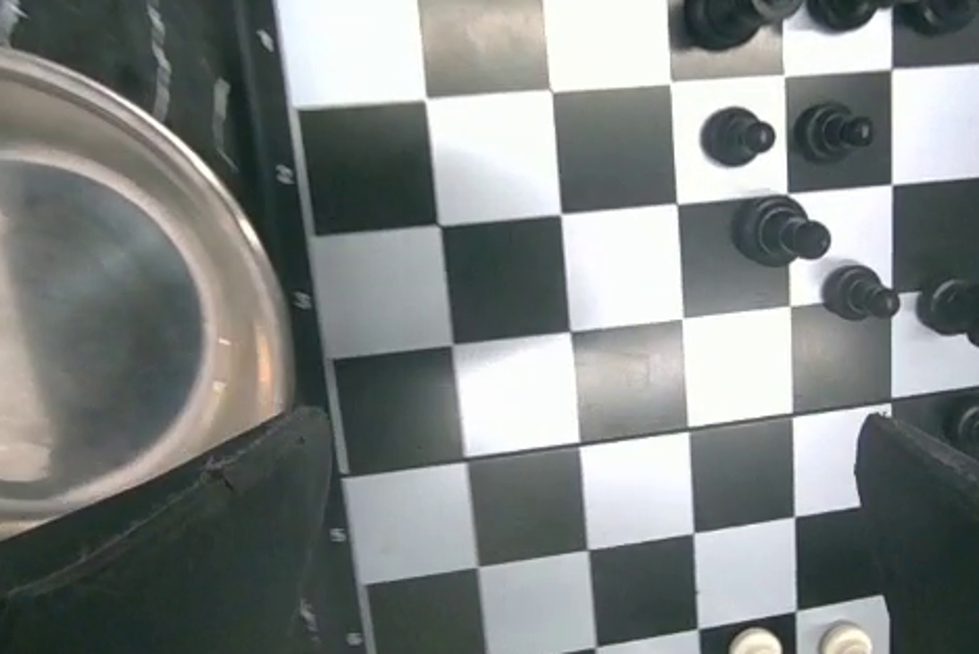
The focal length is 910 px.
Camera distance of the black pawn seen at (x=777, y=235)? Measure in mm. It's 241mm away.
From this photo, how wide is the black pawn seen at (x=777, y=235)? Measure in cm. Maybe 2.6cm.
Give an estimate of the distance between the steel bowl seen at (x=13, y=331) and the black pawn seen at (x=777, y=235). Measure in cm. About 19.9cm.
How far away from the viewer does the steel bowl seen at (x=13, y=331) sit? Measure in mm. Looks like 229mm.
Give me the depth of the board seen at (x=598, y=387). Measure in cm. Approximately 25.1cm.
